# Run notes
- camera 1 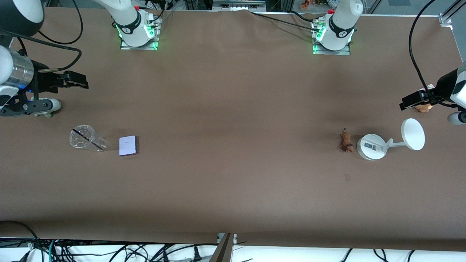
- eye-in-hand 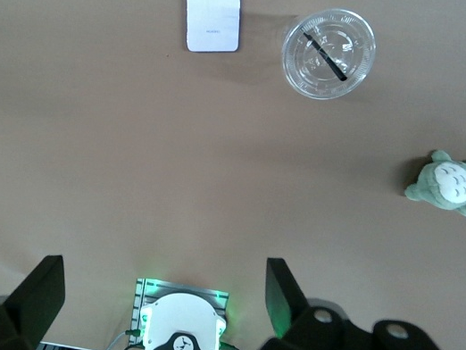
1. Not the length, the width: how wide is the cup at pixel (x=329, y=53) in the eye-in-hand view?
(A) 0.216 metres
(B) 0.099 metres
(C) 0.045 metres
(B) 0.099 metres
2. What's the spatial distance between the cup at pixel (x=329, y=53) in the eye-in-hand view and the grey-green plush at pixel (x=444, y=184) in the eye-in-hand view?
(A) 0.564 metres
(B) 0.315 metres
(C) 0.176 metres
(B) 0.315 metres
